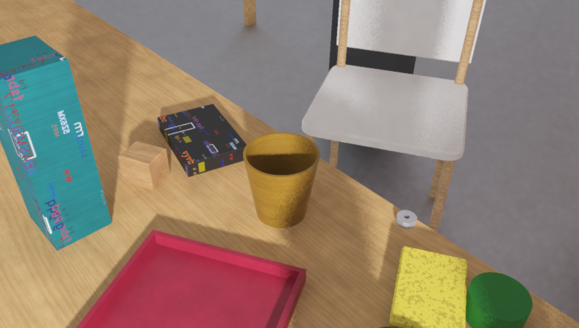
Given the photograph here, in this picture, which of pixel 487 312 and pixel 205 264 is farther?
pixel 205 264

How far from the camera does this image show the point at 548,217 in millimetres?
1799

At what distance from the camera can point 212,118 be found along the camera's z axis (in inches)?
29.22

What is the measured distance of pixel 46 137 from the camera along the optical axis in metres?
0.49

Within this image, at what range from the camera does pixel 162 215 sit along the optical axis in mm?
608

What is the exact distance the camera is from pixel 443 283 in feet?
1.63

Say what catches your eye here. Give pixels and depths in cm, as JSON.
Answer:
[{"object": "cup", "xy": [281, 191], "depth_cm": 54.9}, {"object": "box", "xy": [201, 139], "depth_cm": 69.8}, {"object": "block", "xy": [144, 165], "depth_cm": 62.3}, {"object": "gear", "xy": [405, 219], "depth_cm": 59.5}]

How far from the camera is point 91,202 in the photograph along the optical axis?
56.2cm

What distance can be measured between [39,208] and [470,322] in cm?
44.7

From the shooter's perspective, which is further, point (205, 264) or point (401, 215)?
point (401, 215)

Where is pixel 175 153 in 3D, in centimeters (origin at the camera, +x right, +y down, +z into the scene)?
(-15.4, -1.4, 69.6)

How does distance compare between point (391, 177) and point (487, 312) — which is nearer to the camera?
point (487, 312)

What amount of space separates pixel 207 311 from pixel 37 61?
0.28 metres

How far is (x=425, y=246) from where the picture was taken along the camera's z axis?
57.3 centimetres

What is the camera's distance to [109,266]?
1.786ft

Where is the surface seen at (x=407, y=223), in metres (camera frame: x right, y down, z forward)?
(0.136, 0.069, 0.591)

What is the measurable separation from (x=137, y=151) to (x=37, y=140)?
0.533ft

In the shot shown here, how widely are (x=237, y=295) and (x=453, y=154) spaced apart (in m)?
0.94
